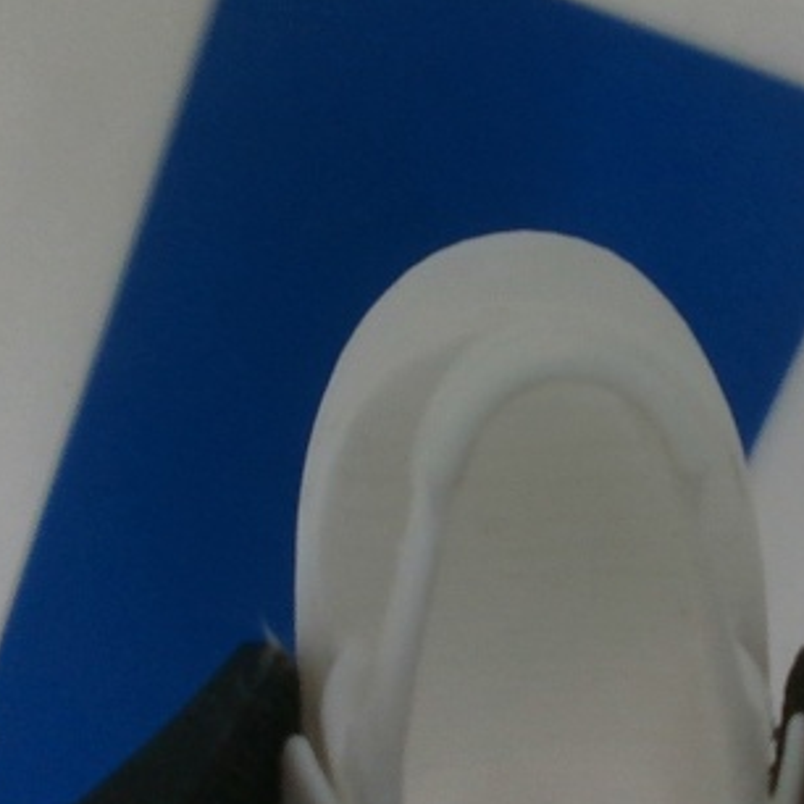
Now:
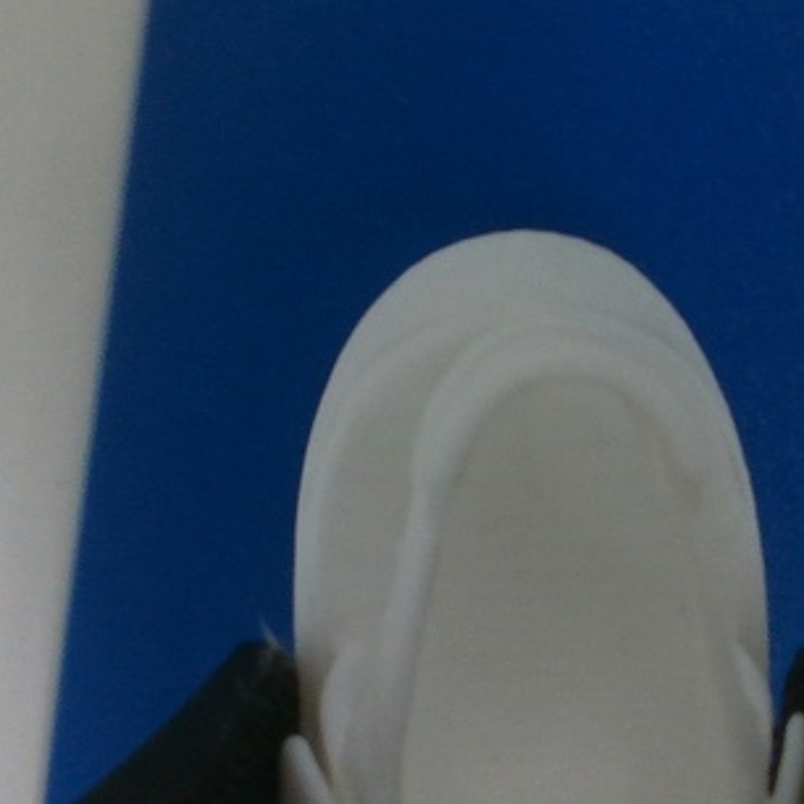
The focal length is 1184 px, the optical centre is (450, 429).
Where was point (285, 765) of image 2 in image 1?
on the gripper
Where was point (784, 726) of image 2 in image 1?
on the gripper
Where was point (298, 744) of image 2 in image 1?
on the gripper
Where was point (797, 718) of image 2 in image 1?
on the gripper
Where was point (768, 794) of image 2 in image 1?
on the gripper
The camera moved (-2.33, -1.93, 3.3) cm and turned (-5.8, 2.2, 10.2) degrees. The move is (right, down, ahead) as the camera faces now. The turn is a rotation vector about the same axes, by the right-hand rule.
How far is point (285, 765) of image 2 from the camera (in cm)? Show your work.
Same point in image 1: it moves with the camera, so can't triangulate
Depth ~ 11.1 cm
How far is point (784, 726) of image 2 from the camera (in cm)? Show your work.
Same point in image 1: it moves with the camera, so can't triangulate
Depth ~ 11.5 cm
